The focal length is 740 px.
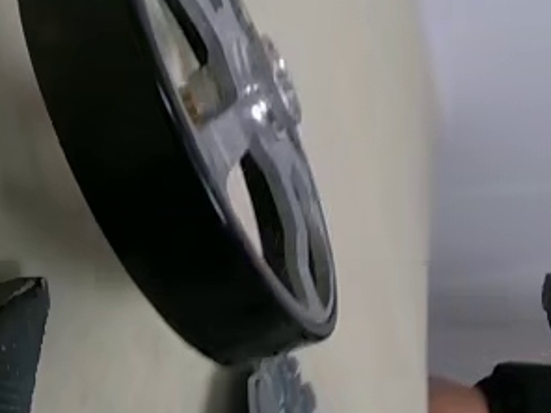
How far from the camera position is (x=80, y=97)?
8.8 centimetres

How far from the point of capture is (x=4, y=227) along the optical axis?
101 mm

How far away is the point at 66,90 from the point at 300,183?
6.7 centimetres

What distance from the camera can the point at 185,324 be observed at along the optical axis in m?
0.099

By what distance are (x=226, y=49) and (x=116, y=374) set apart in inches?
2.40

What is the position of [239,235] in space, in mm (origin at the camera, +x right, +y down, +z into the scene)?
(-5, 4, 93)

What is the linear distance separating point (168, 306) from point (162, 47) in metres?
0.034

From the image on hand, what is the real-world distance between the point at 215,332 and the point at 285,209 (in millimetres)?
43

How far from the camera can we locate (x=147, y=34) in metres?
0.086

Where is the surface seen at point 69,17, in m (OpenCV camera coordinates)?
(-0.025, -0.023, 0.088)

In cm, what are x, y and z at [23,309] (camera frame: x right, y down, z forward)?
(-3.1, 1.3, 8.8)

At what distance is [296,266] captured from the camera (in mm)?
129

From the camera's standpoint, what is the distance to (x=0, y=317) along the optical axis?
0.080m

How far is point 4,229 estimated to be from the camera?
101 millimetres

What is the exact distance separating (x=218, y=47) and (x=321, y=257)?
0.045m

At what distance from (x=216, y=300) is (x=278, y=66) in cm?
7.2

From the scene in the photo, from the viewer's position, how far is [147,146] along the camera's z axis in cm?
8.8

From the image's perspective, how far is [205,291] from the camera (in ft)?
0.313
